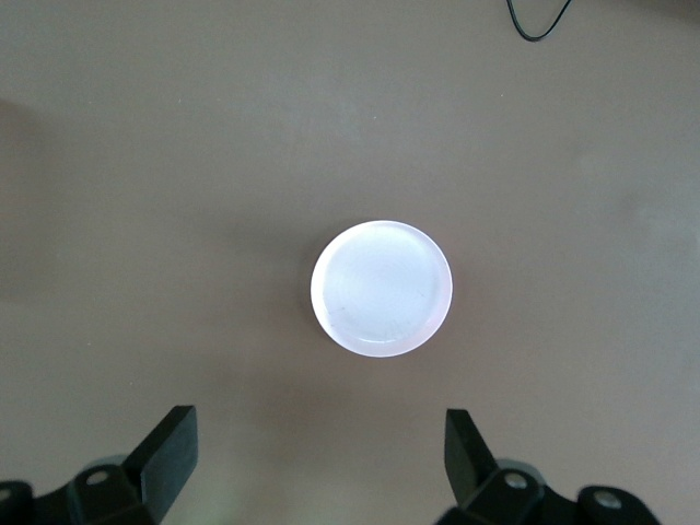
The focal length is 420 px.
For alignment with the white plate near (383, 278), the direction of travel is right.
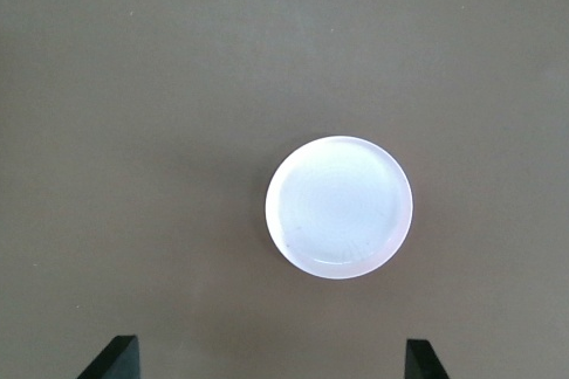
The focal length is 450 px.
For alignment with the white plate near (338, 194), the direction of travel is right.
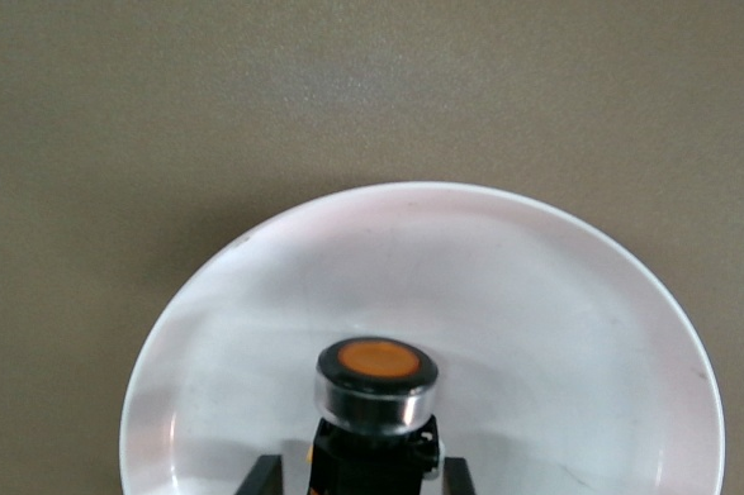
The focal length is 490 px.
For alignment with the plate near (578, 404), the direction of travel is right.
